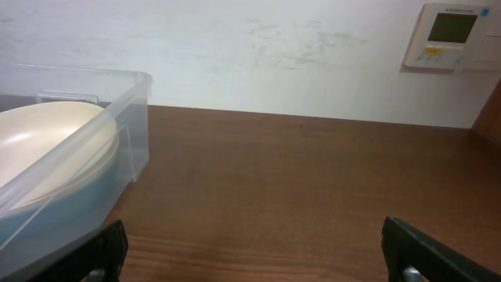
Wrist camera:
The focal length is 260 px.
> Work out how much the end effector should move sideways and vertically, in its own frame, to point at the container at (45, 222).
Left: 17.0 centimetres; down: 7.9 centimetres
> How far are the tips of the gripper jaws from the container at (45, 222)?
About 20.8 centimetres
